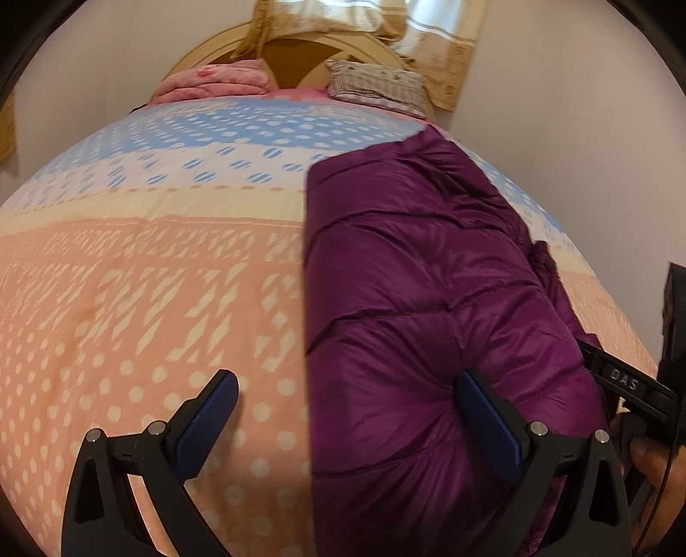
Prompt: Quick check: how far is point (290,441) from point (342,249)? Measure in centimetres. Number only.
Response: 9.7

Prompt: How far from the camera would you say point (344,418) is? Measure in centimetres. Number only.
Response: 8.8

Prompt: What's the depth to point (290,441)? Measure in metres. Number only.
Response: 0.110

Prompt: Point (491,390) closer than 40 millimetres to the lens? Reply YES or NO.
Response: NO.

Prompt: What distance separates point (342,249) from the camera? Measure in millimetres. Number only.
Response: 128

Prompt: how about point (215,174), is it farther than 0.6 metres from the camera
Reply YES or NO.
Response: NO.

